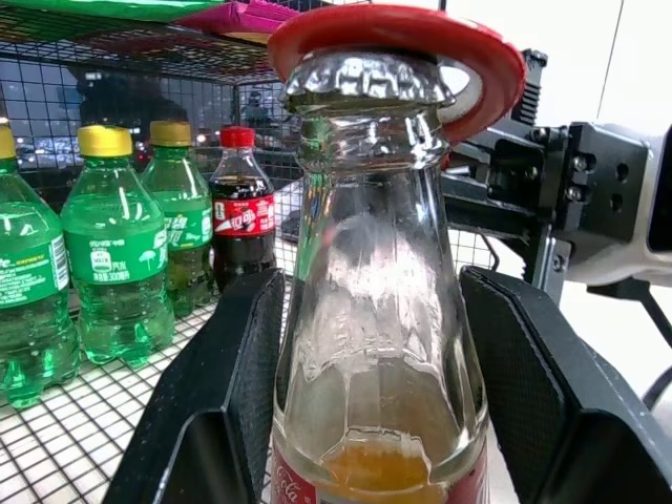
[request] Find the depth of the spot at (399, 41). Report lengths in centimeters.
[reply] Roughly 6.6 centimeters from the viewpoint.
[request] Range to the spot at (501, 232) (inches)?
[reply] 5.9 inches.
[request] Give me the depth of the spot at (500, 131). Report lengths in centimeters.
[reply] Roughly 14.1 centimeters.
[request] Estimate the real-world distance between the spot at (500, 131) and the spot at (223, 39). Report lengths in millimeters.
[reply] The distance is about 164 millimeters.
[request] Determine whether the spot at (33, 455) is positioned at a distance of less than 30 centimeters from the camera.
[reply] Yes.
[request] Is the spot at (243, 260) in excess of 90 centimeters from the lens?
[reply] No.
